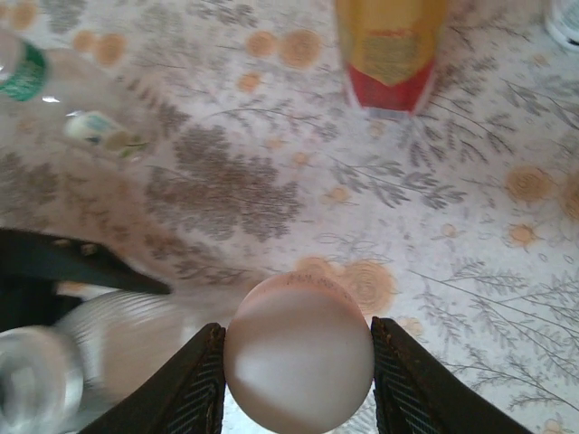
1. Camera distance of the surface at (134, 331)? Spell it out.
One hundred fifty-six millimetres.
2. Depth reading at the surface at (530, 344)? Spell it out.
Two hundred forty millimetres.
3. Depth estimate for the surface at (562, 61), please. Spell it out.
Two hundred sixty-three millimetres.
